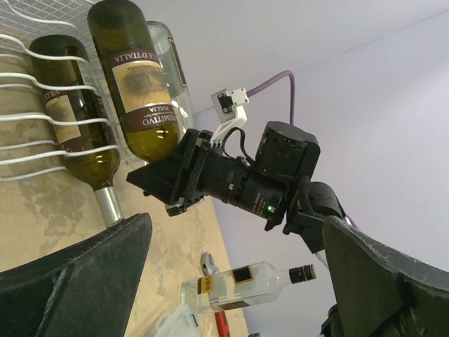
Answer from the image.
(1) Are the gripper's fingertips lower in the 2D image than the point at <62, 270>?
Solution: No.
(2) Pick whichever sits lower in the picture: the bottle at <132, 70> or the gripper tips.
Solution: The gripper tips are lower in the picture.
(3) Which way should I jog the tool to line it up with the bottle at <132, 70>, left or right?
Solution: Easy: left.
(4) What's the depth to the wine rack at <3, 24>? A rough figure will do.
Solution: Depth: 361 millimetres.
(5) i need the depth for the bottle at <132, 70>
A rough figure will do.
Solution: Somewhere near 387 millimetres.
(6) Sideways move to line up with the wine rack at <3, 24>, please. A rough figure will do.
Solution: Estimate: 292 millimetres to the left.
